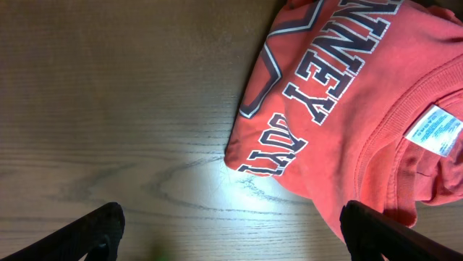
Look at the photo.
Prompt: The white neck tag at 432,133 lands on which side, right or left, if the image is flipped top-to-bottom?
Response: right

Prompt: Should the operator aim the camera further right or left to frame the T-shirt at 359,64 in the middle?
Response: right

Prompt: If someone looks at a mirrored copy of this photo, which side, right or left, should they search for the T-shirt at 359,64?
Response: left

